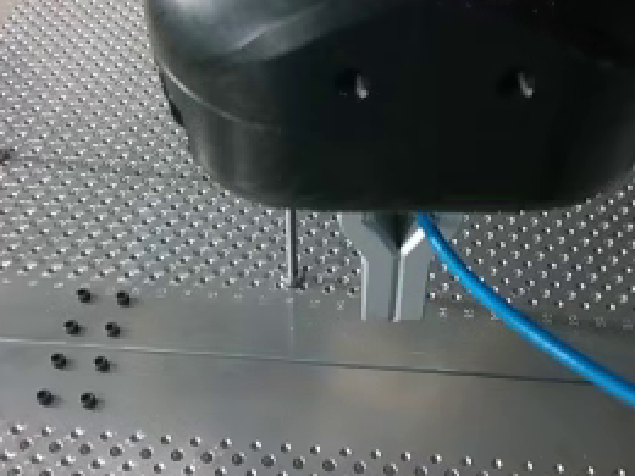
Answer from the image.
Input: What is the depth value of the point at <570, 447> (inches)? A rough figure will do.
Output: about 19 in
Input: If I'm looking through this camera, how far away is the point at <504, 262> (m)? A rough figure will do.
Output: about 0.61 m
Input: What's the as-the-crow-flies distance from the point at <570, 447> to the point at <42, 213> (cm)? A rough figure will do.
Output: about 46 cm
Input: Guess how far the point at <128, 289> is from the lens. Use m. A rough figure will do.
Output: about 0.58 m
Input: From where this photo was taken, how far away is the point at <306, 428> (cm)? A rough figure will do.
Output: about 50 cm
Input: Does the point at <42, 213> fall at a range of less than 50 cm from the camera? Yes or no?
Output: no
